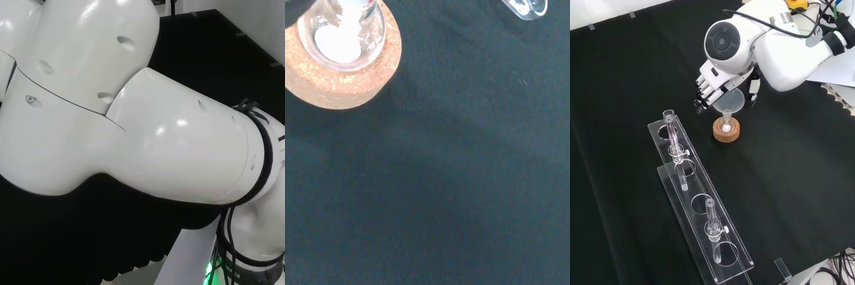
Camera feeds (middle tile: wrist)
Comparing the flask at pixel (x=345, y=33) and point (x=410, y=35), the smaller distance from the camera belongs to the flask at pixel (x=345, y=33).
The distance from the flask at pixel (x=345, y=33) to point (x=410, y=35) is 3.2 inches.
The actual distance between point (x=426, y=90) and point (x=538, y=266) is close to 6.3 inches.
